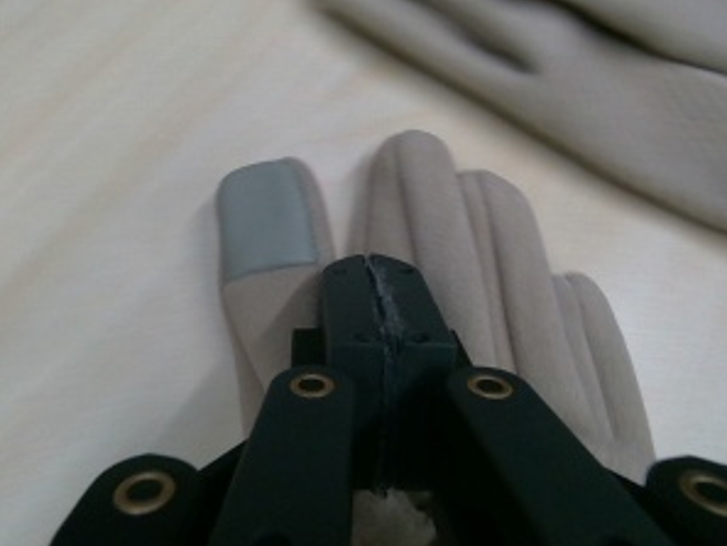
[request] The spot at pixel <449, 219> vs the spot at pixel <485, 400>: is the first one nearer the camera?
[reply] no
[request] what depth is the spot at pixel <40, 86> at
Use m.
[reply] 0.133 m
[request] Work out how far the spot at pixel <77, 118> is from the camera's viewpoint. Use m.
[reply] 0.132 m
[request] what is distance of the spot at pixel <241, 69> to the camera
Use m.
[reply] 0.144 m
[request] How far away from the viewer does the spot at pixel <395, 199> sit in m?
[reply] 0.116 m
